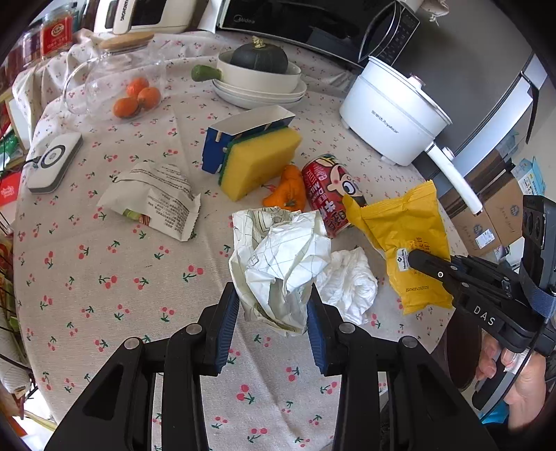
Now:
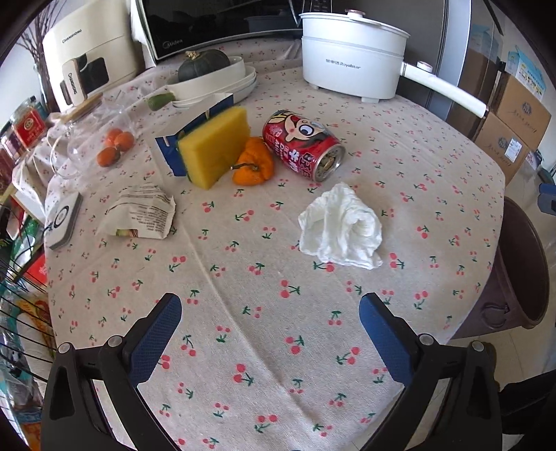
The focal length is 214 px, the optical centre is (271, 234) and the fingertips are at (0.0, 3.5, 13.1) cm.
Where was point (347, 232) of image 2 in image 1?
[352, 291]
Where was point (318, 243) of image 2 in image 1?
[328, 294]
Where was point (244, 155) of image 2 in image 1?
[286, 186]
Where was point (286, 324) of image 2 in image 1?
[289, 356]
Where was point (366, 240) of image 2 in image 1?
[361, 300]
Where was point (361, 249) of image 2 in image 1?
[356, 306]
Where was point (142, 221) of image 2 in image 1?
[162, 212]
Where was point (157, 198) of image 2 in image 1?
[182, 192]
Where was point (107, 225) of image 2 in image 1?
[117, 200]
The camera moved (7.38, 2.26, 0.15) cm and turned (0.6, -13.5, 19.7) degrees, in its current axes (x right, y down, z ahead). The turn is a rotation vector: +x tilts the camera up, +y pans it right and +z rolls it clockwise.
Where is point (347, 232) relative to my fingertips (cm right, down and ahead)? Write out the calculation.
Same point in image 1: (352, 291)
Lens distortion: too large to triangulate
Depth by eye ≈ 16.4 cm
Right of the camera ≈ 6.0 cm
Down from the camera ≈ -0.2 cm
From the fingertips = (right, down, depth) − fingertips = (6.0, -0.2, 16.4) − (0.0, 3.5, 13.1) = (6.0, -3.7, 3.3) cm
Between the fingers? no
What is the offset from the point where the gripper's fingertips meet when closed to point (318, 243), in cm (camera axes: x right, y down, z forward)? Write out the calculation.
Same point in image 1: (328, 294)
Lens distortion: small
Corrected for the turn = (328, 294) rotated by (-0.6, 13.5, -19.7) degrees = (406, 269)
Parallax in x = 406 − 318 = 88 px
Pixels from centre = 406 − 271 = 135 px
Depth = (focal length × move right − pixels from centre × move ahead) / parallax = (214 × 7.38 − 135 × 0.15) / 88 = (1579.32 − 20.25) / 88 = 1559.07 / 88 = 17.7 cm
Right of the camera = (x − centre x) × depth / focal length = (318 − 271) × 17.7 / 214 = 3.9 cm
Down from the camera = (y − centre y) × depth / focal length = (243 − 234) × 17.7 / 214 = 0.7 cm
From the fingertips = (right, down, depth) − fingertips = (3.9, 0.7, 17.7) − (0.0, 3.5, 13.1) = (3.9, -2.8, 4.6) cm
Between the fingers? no
